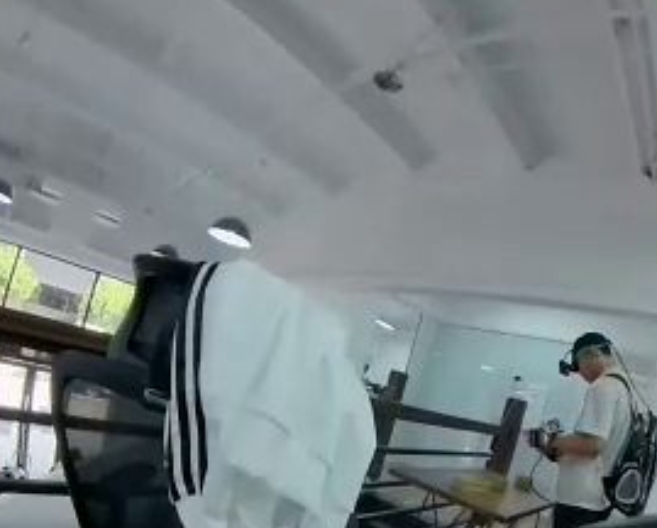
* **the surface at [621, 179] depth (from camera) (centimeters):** 266
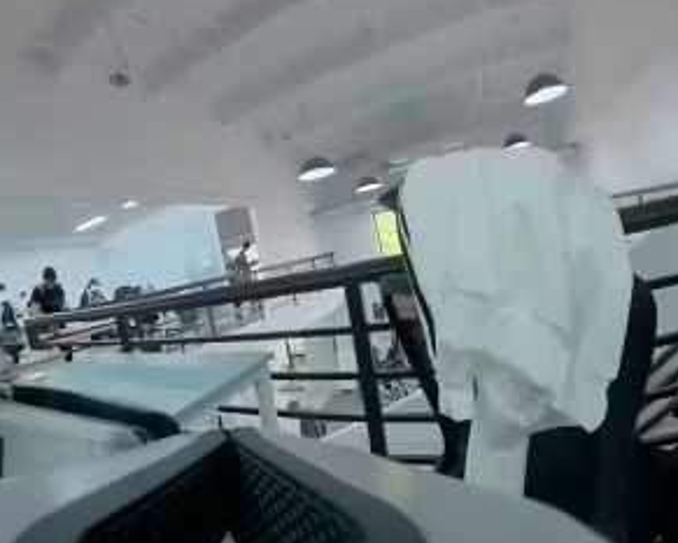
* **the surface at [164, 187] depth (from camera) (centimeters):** 403
